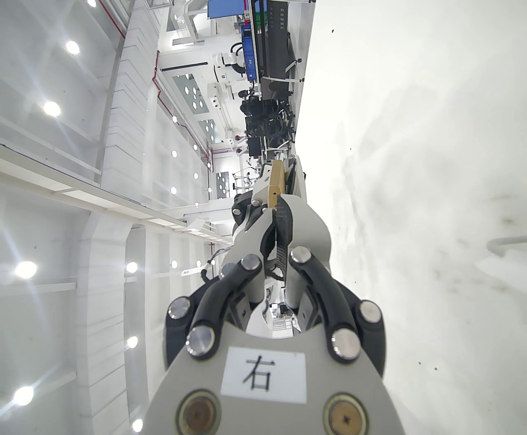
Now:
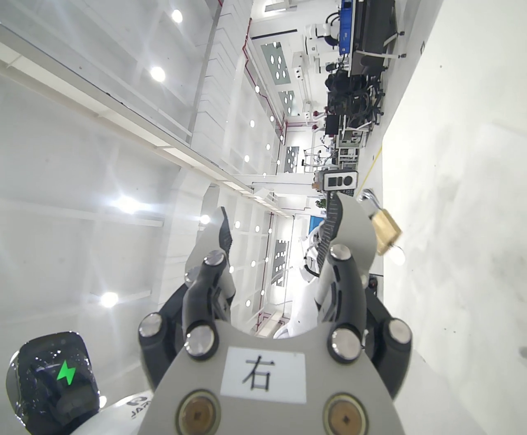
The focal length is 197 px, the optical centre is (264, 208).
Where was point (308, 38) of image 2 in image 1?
[216, 67]
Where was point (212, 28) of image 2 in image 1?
[115, 59]
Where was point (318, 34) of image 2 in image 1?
[225, 63]
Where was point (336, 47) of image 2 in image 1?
[245, 74]
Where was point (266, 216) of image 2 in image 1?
[206, 247]
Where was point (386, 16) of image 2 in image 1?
[282, 46]
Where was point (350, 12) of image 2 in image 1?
[251, 42]
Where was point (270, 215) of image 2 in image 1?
[211, 246]
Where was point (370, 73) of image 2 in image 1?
[279, 98]
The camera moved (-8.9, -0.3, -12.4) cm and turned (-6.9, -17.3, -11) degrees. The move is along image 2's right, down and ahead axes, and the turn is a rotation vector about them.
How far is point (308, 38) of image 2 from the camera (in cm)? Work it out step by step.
Same point in image 1: (216, 67)
Lens distortion: too large to triangulate
Depth ≈ 344.6 cm
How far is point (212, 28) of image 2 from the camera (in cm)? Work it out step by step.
Same point in image 1: (115, 59)
Lens distortion: too large to triangulate
Depth ≈ 463.0 cm
